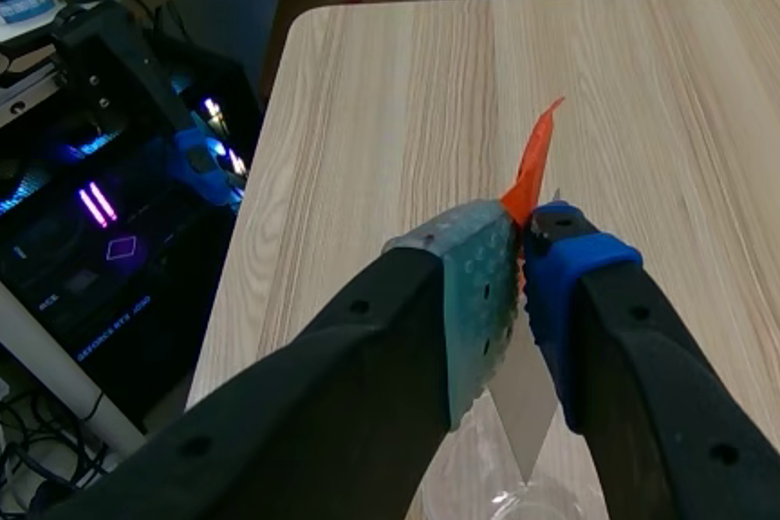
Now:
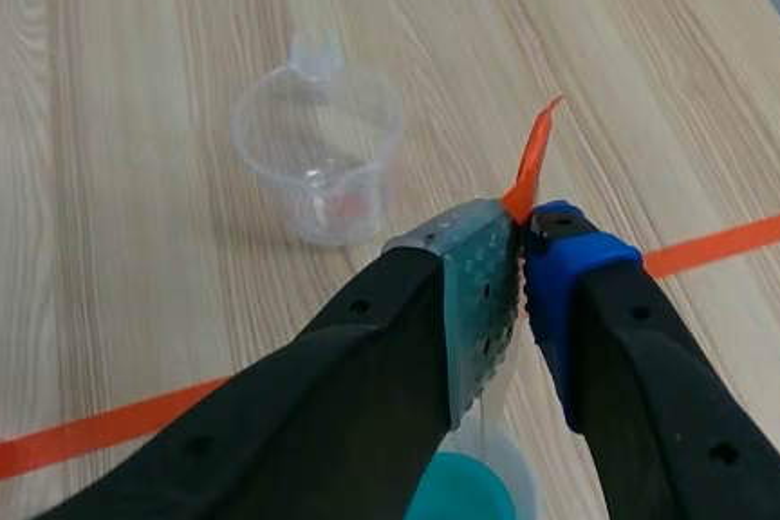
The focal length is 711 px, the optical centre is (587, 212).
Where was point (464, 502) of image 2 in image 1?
out of view
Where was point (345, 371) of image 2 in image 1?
on the gripper
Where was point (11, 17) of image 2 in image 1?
[247, 252]
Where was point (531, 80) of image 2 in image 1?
[773, 398]
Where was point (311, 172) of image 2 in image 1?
[502, 495]
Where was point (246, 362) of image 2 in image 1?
out of view
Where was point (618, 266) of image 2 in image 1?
on the gripper
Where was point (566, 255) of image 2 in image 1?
on the gripper
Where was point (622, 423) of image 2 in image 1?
on the gripper
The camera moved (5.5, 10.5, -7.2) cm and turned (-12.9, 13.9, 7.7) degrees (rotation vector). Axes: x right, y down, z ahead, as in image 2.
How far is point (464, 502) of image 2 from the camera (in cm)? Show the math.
Same point in image 1: out of view, so can't triangulate
Depth by eye ≈ 37.1 cm
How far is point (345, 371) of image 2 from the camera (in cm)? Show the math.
Same point in image 1: it moves with the camera, so can't triangulate
Depth by eye ≈ 7.7 cm
